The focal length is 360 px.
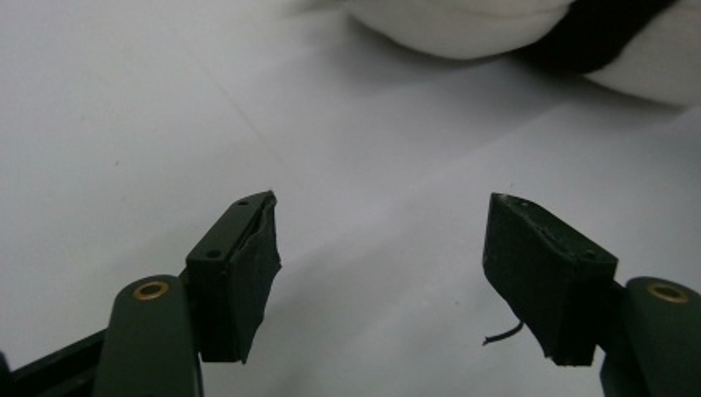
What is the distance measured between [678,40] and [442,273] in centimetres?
12.4

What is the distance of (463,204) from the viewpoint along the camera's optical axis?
5.77 inches

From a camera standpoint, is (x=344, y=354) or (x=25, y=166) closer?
(x=344, y=354)

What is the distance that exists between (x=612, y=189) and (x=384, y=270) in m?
0.11

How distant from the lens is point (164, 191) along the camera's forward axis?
136mm

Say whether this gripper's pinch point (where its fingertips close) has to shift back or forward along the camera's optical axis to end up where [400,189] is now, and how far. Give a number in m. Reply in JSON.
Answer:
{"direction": "forward", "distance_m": 0.034}

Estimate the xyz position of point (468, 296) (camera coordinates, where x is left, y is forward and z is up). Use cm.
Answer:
(-4.2, 12.8, -3.5)

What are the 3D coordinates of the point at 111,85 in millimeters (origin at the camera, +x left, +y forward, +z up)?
(106, 158, 51)

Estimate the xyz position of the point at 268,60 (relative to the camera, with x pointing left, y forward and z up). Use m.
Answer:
(0.040, 0.175, 0.068)

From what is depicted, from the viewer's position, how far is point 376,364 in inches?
4.51

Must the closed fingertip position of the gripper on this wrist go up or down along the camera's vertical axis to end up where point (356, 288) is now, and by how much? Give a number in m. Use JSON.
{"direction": "down", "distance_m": 0.024}

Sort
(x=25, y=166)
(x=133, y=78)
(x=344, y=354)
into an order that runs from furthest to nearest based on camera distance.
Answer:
(x=133, y=78)
(x=25, y=166)
(x=344, y=354)

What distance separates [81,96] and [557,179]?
8.28 inches

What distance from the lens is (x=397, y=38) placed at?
0.16m

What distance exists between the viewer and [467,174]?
0.15 m

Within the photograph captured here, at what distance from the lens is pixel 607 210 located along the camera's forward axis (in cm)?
15.2

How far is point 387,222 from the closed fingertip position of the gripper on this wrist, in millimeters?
26

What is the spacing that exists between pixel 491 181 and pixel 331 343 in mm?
94

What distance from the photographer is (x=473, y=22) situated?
13.8 cm

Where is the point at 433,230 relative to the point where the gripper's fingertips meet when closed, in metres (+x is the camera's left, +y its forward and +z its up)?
(-0.023, 0.026, -0.005)

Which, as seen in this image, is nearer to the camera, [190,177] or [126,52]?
[190,177]

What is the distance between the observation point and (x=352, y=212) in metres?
0.14

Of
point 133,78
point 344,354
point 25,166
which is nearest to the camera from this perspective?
point 344,354

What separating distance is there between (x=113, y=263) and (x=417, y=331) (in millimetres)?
106

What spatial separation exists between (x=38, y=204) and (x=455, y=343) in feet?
0.51

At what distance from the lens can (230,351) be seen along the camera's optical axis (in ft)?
0.21

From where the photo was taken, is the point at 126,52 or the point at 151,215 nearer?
the point at 151,215
